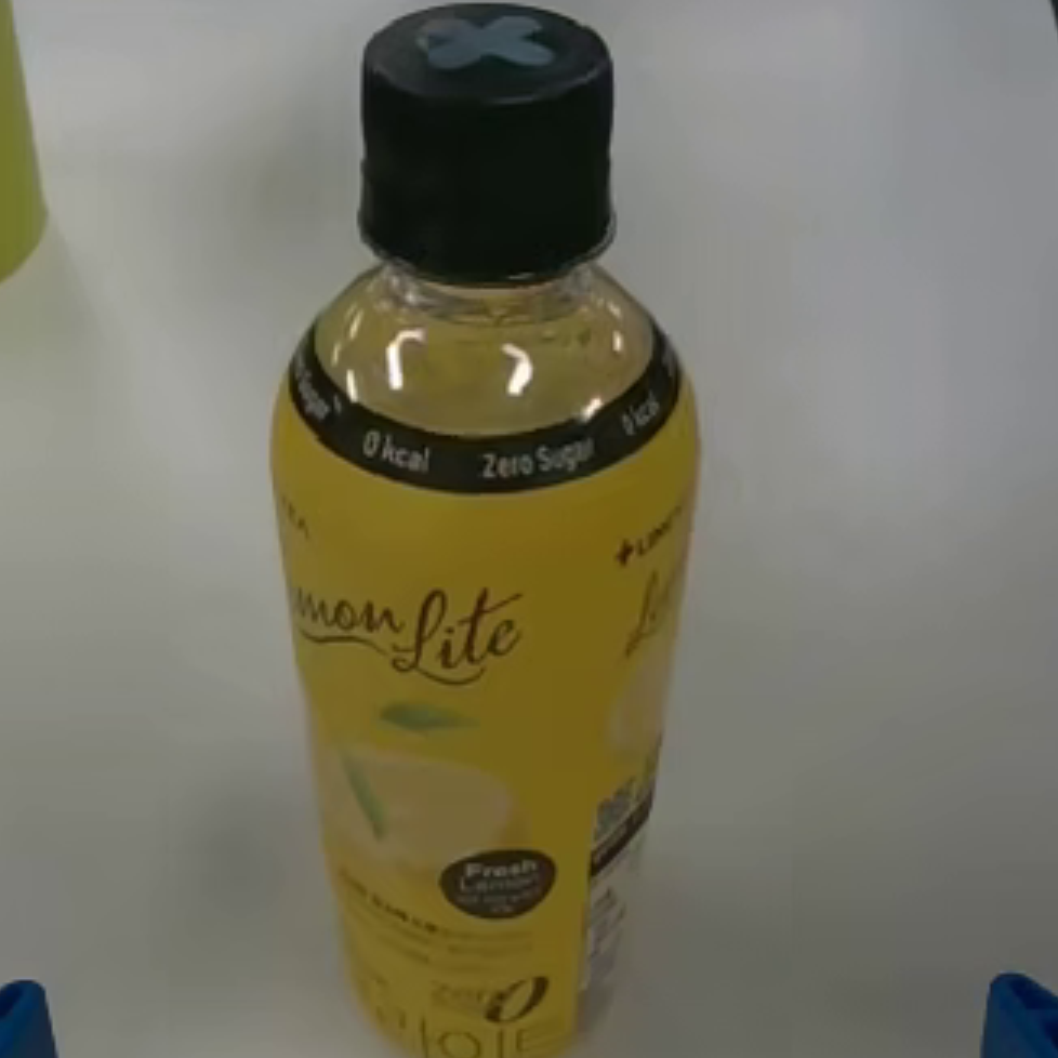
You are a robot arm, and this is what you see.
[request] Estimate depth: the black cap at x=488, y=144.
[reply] Roughly 14.1 cm
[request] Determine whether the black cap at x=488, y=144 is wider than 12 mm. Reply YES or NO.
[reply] YES
